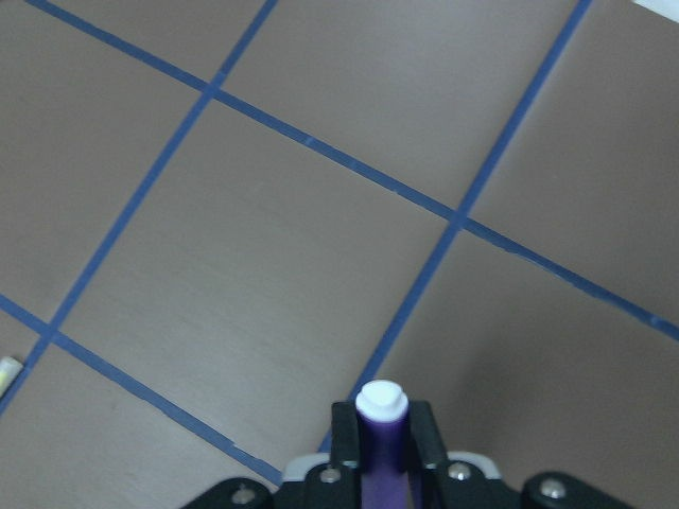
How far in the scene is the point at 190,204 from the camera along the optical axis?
40.9 centimetres

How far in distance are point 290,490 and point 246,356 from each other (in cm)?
27.8

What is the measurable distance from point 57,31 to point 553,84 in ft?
1.443

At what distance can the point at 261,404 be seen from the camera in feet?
1.238

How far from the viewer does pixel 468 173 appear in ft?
1.312

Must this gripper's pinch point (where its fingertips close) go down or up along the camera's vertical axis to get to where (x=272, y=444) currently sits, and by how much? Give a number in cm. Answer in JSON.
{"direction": "down", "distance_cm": 8.5}

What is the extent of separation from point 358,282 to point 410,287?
4.1 cm

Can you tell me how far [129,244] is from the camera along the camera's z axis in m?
0.406

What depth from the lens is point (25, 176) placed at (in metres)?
0.422

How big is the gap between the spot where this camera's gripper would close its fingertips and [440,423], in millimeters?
226

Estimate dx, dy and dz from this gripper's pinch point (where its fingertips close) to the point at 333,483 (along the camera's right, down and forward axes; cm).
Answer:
(-1.4, -0.7, -5.0)

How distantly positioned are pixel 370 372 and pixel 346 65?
25.8 centimetres

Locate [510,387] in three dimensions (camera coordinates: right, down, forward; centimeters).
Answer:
(12.6, 9.8, 36.9)

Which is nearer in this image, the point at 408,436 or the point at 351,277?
the point at 408,436

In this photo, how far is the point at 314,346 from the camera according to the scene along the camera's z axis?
383 millimetres

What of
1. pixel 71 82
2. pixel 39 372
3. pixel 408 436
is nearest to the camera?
pixel 408 436

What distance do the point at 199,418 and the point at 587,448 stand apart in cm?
28.9

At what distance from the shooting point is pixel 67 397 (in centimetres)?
38.6

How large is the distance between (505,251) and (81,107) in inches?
15.02

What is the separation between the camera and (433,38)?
1.386 ft

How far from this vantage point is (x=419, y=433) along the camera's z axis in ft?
0.448

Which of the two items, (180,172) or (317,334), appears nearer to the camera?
(317,334)

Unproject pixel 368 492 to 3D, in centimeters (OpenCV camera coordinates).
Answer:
(0.8, 7.0, 14.6)

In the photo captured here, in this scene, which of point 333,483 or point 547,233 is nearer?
point 333,483

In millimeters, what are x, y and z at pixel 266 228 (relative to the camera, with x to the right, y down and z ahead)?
(-62, -23, 401)

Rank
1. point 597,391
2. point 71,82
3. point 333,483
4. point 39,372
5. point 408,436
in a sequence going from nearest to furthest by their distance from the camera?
point 333,483 < point 408,436 < point 597,391 < point 39,372 < point 71,82

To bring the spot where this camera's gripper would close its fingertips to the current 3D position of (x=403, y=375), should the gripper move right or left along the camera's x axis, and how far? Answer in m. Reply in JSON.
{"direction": "right", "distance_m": 0.034}
